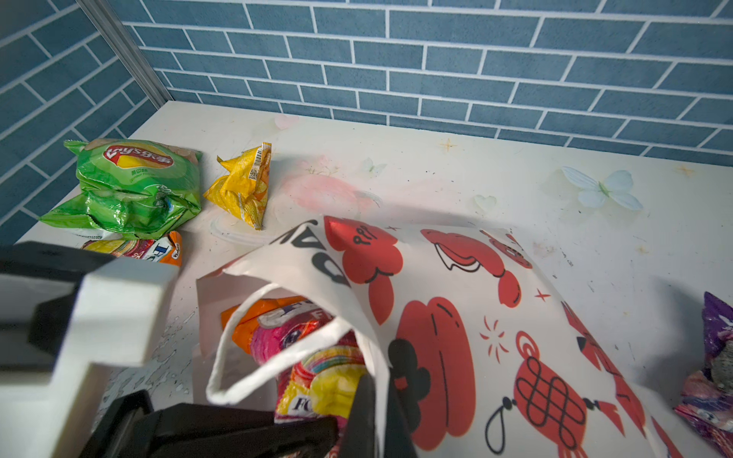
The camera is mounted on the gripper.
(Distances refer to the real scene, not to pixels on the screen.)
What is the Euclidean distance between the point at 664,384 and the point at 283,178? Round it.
0.55 metres
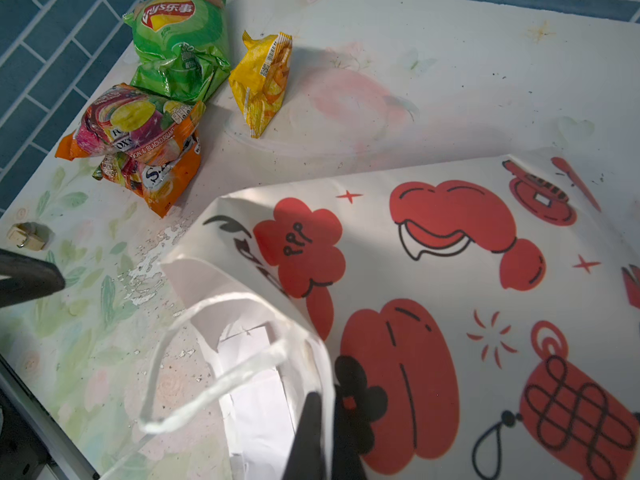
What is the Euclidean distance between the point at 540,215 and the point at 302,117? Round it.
0.30 metres
